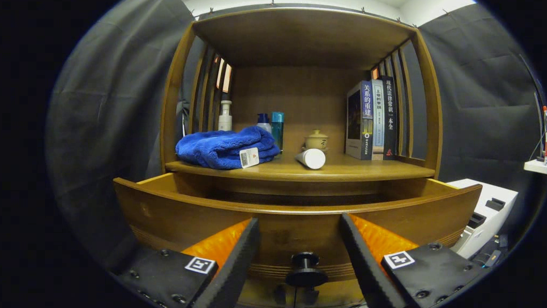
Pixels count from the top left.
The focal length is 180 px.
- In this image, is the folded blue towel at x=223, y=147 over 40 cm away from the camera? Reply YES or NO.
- NO
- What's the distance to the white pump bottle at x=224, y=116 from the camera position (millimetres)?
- About 542 mm from the camera.
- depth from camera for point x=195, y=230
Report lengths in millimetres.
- Looks like 163 mm.
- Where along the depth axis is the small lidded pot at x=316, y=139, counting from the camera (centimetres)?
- Close to 52.8 cm.
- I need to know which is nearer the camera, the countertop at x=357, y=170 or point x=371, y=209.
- Point x=371, y=209 is nearer.
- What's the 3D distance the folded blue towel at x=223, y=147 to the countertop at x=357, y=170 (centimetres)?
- Looks like 24.3 cm.
